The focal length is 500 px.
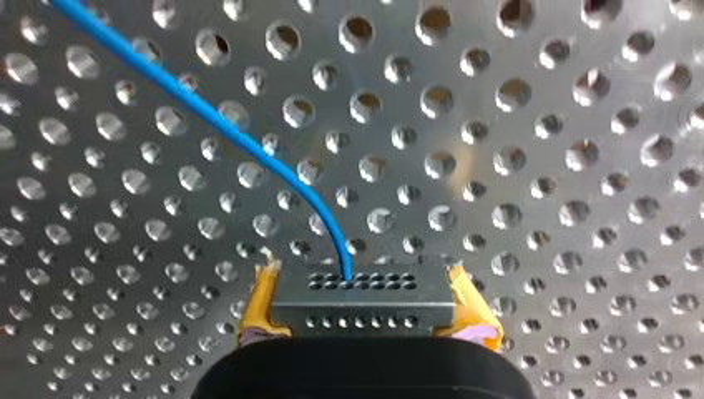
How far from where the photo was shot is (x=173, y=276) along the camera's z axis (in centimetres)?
19.5

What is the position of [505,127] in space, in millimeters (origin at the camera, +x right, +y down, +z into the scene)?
(43, -25, 143)

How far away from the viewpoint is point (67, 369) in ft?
0.78

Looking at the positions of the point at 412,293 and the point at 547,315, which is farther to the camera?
the point at 547,315

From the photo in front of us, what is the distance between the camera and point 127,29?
13.9cm

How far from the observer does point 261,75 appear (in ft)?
0.47

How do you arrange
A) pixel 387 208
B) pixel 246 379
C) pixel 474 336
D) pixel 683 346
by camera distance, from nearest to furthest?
1. pixel 246 379
2. pixel 474 336
3. pixel 387 208
4. pixel 683 346

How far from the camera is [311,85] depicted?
0.14 metres

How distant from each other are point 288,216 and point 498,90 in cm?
7.9

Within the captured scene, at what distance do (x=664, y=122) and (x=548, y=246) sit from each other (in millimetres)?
50

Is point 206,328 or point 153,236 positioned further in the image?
point 206,328

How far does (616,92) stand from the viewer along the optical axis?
0.13 meters

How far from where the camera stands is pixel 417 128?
146 mm

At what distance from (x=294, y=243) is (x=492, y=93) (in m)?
0.08

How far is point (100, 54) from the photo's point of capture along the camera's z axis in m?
0.14

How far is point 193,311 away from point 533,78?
0.15m

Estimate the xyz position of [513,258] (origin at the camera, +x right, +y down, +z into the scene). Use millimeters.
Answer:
(55, 15, 171)

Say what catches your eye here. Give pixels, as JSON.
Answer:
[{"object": "blue cable", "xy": [206, 117]}]
